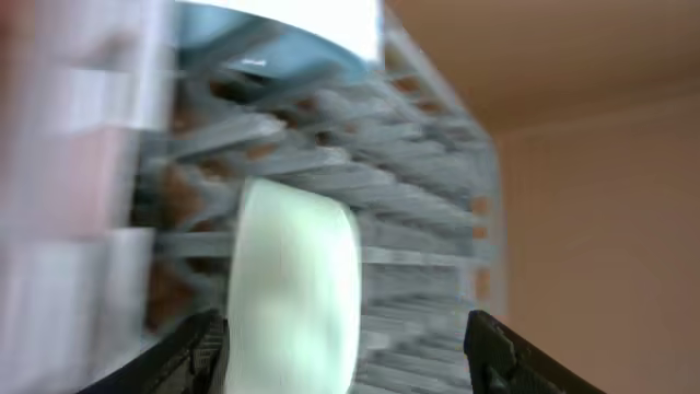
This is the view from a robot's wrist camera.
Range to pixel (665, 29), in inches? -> The depth is 16.0 in.
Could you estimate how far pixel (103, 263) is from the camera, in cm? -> The camera is 12.5 cm from pixel (103, 263).
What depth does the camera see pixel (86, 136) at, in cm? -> Its depth is about 12.9 cm.
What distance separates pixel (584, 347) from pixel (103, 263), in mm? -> Just about 692 mm.
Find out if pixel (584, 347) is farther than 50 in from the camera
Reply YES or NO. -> NO
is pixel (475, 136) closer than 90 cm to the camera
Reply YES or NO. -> YES
